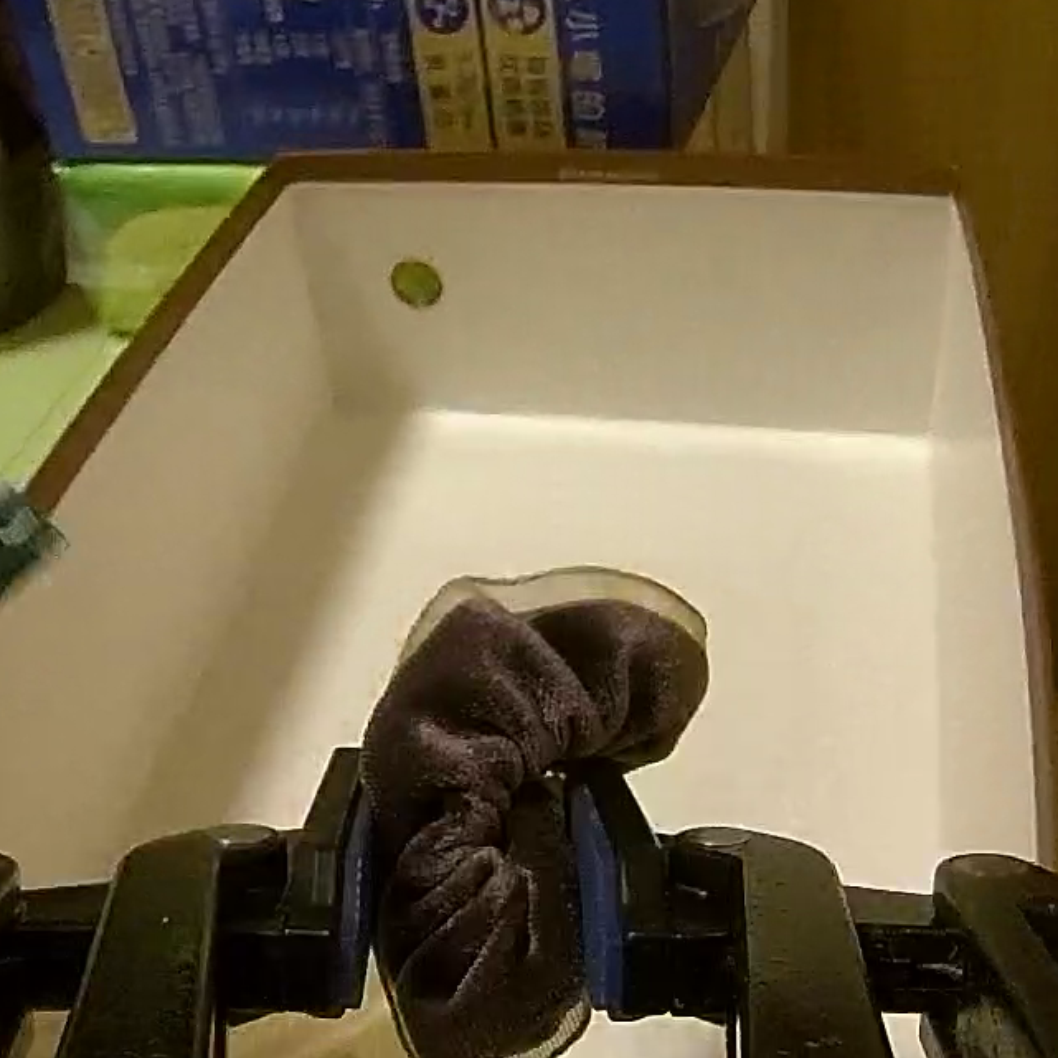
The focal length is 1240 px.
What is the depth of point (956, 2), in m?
0.568
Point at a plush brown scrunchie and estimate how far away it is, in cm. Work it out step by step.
Pixel: (570, 667)
Edge pixels: (411, 1055), (585, 570)
Apparent span = sqrt((585 - 411)^2 + (1055 - 570)^2) = 515 px
Physical span: about 5.4 cm
Depth = focal length * physical span / apparent span = 1240 * 5.4 / 515 = 13.0 cm
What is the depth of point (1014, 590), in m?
0.260
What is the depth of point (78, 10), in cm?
47.2
